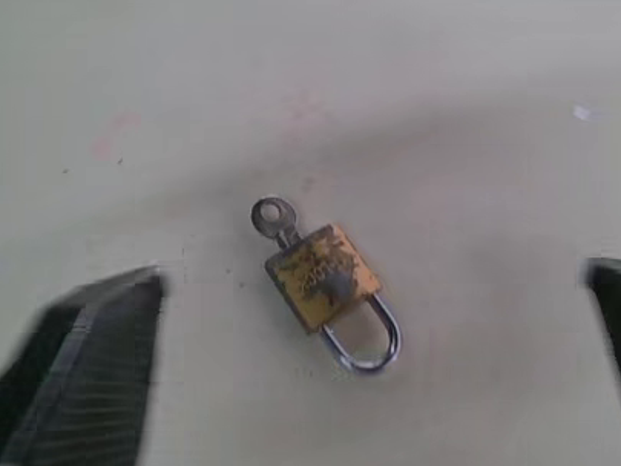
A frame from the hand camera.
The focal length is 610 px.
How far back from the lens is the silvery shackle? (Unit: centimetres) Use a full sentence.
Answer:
From where the picture was taken, the silvery shackle is about 15.6 centimetres away.
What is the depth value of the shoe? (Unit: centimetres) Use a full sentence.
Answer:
I can't spot any shoe.
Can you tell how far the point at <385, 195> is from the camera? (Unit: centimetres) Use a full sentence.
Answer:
The camera sees the point at <385, 195> at a depth of 17.4 centimetres.
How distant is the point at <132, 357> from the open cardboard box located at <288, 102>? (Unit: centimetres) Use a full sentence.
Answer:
This image doesn't seem to have an open cardboard box in it.
